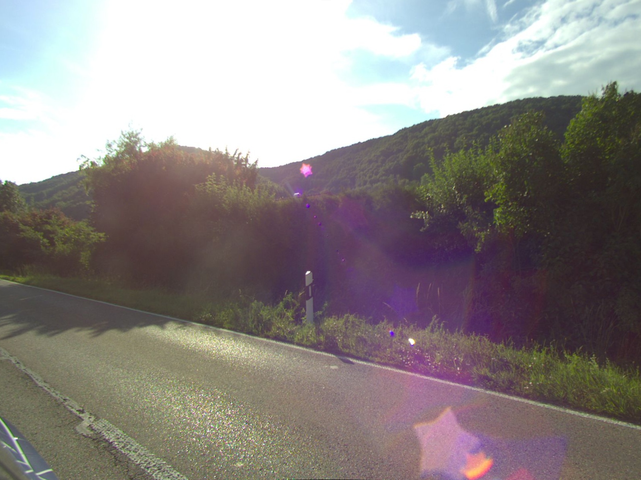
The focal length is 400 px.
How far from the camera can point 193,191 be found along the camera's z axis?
19018 mm

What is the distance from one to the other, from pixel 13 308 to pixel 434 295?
34.6ft

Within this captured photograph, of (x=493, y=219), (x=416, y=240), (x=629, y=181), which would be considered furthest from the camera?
(x=416, y=240)

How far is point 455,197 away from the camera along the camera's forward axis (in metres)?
9.20

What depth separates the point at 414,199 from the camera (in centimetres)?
1054

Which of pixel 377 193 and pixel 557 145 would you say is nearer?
pixel 557 145

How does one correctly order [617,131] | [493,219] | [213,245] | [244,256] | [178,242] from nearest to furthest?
[617,131], [493,219], [244,256], [213,245], [178,242]

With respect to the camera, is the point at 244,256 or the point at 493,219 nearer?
the point at 493,219

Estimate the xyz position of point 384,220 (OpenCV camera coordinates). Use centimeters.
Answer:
(168, -51, 1042)

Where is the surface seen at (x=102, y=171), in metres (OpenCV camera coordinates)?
(-12.48, -3.83, 23.18)

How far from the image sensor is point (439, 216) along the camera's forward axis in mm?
8677

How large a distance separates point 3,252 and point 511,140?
35.0 meters

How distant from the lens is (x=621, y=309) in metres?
5.52

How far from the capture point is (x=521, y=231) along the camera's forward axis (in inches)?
257

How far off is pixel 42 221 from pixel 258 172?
1386 centimetres

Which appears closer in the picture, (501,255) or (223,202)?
(501,255)

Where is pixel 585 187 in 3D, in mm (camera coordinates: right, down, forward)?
(4458, -861, 6623)

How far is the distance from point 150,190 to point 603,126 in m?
17.6

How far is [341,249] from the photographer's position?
37.2ft

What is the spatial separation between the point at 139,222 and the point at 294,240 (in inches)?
409

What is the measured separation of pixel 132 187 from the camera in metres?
18.8

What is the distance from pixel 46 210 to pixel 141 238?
18.2 m

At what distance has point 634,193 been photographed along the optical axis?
5.79 meters
